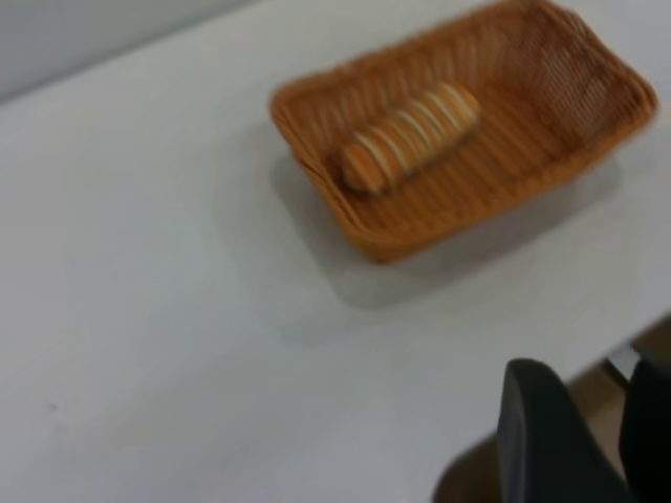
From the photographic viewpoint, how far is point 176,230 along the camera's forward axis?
58.4cm

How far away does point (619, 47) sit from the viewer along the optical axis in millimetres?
693

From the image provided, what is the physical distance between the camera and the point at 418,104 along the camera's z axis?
0.578 metres

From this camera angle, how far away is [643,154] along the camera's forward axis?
2.010 feet

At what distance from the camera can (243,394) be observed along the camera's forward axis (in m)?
0.495

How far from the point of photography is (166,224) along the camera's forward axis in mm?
588

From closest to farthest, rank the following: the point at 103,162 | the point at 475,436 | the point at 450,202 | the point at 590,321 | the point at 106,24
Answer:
the point at 475,436
the point at 590,321
the point at 450,202
the point at 103,162
the point at 106,24

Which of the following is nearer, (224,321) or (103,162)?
(224,321)

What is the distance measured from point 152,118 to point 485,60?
0.344 m

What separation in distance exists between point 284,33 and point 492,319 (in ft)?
1.382

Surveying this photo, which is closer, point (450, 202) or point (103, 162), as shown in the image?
point (450, 202)

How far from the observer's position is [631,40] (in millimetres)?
698

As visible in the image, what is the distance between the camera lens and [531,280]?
1.775 feet

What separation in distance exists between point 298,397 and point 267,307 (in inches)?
3.32

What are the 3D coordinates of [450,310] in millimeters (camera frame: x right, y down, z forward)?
(89, 42, 528)

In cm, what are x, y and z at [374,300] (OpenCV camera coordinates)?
(2.7, 3.4, 53.6)

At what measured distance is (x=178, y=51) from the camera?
73.4 cm

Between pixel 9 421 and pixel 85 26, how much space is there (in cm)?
44.6

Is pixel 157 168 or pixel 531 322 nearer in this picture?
pixel 531 322

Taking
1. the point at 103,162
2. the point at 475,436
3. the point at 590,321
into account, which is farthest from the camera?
the point at 103,162

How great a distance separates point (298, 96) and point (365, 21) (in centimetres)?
23.6

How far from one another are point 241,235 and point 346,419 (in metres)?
0.196

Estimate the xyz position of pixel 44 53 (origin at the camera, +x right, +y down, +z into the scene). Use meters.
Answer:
(-0.329, -0.228, 0.717)
